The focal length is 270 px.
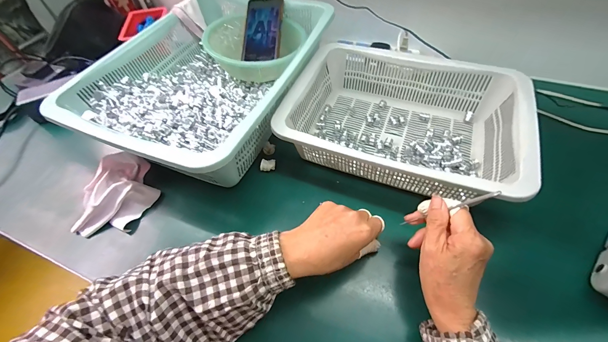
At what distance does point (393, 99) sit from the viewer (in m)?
0.510

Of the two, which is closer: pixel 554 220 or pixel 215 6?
pixel 554 220

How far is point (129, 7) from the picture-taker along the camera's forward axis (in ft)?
2.452

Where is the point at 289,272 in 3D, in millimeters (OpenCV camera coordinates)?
(-15, 100, 262)

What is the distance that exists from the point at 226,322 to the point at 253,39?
1.608 ft

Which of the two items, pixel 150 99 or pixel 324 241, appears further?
pixel 150 99

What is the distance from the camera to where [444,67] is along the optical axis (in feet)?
1.469

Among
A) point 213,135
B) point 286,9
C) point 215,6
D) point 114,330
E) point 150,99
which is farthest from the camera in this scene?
point 215,6

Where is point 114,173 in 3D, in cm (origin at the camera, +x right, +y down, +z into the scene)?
(-29.0, 0.4, 40.8)

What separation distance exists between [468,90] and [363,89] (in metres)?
0.181

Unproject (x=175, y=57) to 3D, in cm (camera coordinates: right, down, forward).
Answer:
(-26.9, -23.7, 56.1)

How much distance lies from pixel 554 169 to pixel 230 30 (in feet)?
2.241

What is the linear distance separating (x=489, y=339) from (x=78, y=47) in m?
0.942

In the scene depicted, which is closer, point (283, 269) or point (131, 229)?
point (283, 269)

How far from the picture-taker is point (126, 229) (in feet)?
1.273

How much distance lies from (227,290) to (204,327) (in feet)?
0.190

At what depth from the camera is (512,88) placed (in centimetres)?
39.7

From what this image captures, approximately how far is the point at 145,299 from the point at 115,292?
1.19 inches

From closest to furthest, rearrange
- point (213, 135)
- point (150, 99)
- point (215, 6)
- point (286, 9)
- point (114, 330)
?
point (114, 330)
point (213, 135)
point (150, 99)
point (286, 9)
point (215, 6)

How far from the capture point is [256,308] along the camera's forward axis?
26.6 cm

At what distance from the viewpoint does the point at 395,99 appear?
51.0 cm

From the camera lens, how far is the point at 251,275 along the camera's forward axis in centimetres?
25.6

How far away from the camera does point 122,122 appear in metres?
0.383
